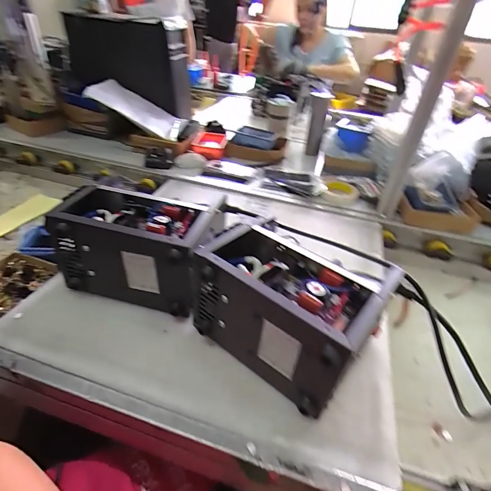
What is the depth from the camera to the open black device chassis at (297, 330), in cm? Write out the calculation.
Edges: (196, 249), (356, 356)
Actual span parallel to the image plane: about 28.1 cm
Span in pixels = sqrt((356 - 196)^2 + (356 - 249)^2) = 192 px
Focal length: about 310 px
Depth = focal length * actual span / span in pixels = 310 * 28.1 / 192 = 45.4 cm
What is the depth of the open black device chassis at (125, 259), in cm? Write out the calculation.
Edges: (45, 227), (222, 227)
Actual span parallel to the image plane: about 30.6 cm
Span in pixels = 222 - 45 = 177 px
Depth = focal length * actual span / span in pixels = 310 * 30.6 / 177 = 53.6 cm
